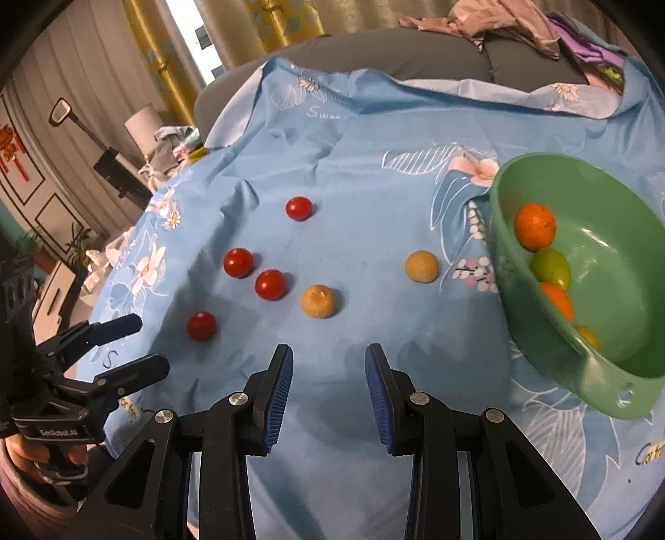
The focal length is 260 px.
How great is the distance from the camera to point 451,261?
19.7cm

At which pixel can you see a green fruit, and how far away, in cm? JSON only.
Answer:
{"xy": [550, 266], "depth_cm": 14.0}

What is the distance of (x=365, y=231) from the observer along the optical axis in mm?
247

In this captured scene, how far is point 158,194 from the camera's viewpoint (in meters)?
0.47

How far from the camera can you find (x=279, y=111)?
0.45 metres

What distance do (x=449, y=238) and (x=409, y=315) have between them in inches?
3.30

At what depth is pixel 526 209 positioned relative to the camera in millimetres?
166

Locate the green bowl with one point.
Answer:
[624, 290]

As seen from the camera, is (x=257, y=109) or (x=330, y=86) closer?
(x=330, y=86)

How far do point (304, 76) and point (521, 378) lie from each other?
1.970ft

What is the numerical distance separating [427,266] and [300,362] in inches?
4.69

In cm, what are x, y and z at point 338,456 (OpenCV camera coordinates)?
(0.4, 10.6, 13.3)

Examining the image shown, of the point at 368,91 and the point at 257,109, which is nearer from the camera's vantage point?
the point at 368,91

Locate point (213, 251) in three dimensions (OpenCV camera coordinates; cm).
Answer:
(-13.4, -3.9, 27.0)

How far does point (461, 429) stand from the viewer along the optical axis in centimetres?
6.5

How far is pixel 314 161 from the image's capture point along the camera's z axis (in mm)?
302

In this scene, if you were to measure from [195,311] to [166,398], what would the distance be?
0.327ft

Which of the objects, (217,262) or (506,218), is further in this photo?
(217,262)

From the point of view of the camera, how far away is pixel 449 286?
0.18 metres
